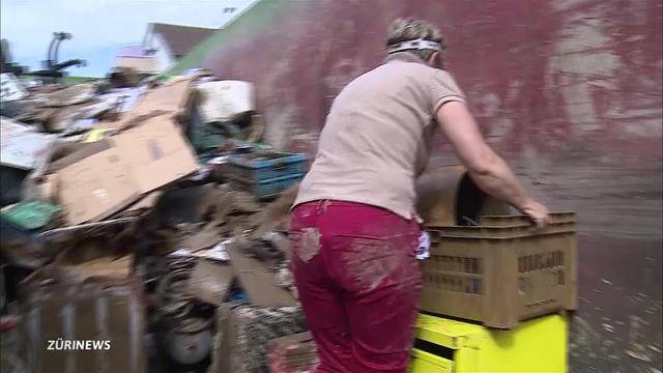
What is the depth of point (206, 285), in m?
3.896
